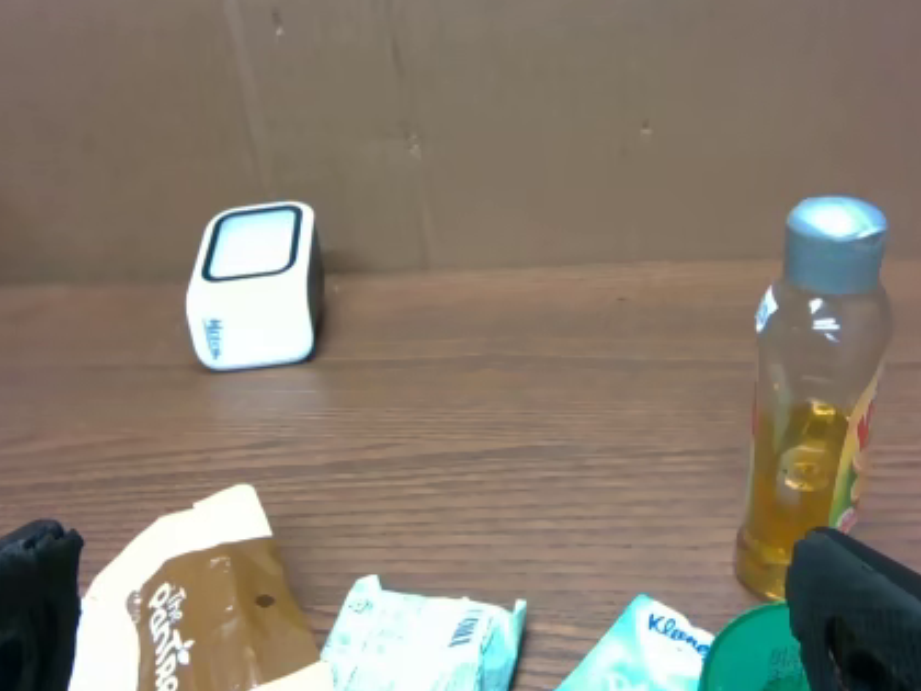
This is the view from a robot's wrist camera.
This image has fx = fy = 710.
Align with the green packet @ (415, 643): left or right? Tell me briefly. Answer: Left, I think.
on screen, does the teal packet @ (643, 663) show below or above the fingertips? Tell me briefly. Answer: The teal packet @ (643, 663) appears below the fingertips in the camera image.
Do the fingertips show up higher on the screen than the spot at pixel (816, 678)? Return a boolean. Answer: True.
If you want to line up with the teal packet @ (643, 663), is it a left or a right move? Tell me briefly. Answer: I'd say right.
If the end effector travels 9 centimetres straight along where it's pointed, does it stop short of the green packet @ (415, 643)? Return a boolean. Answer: true
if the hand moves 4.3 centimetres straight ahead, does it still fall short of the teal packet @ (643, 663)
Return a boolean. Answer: true
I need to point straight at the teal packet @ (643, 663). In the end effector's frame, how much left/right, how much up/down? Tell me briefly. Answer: The gripper should go 6.7 centimetres right and 14.6 centimetres down.
